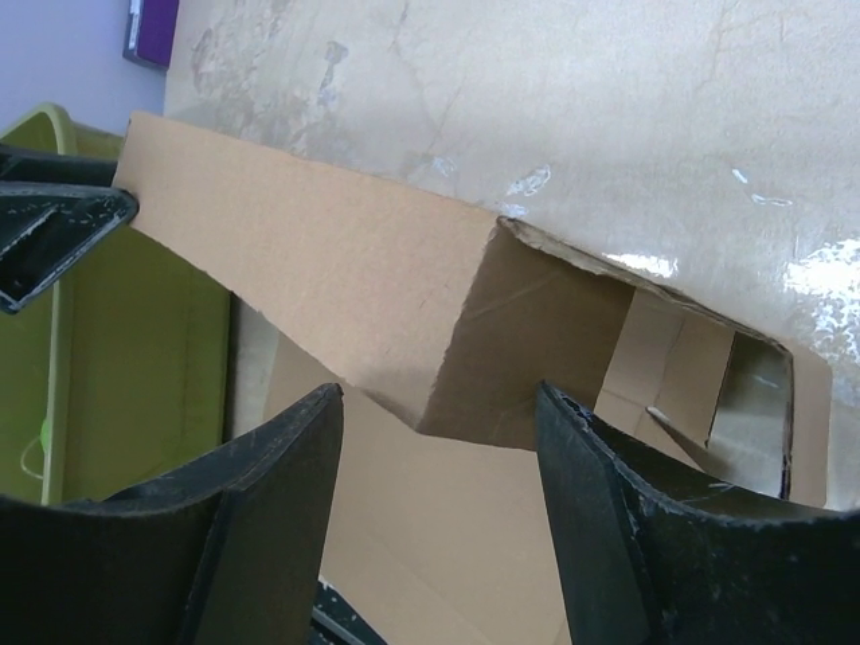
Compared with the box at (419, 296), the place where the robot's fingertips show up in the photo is lower.
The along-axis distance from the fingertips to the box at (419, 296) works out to 0.014 metres.
